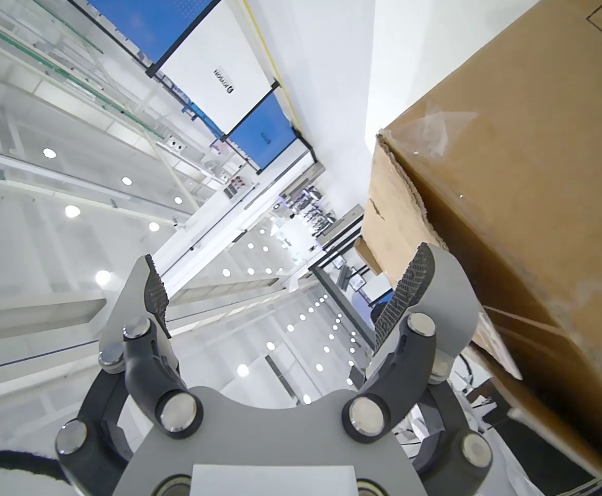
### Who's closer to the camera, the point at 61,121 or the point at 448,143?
the point at 448,143

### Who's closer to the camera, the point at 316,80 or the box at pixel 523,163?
the box at pixel 523,163

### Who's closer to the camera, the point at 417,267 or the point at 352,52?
the point at 417,267

